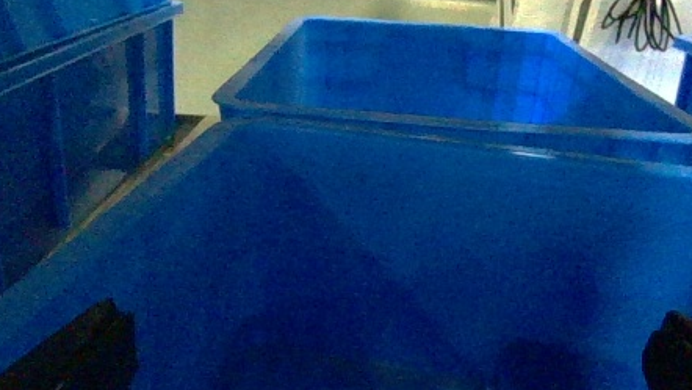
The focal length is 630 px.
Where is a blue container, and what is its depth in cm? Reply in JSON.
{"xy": [479, 83], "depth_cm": 78.3}
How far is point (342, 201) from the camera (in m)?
0.381
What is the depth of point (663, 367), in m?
0.097
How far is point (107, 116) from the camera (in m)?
0.644
